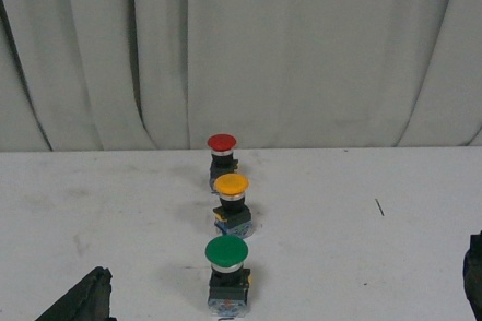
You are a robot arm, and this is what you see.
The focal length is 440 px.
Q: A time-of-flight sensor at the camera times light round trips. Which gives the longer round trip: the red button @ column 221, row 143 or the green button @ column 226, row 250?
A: the red button
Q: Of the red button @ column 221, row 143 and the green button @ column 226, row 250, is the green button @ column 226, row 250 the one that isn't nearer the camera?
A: no
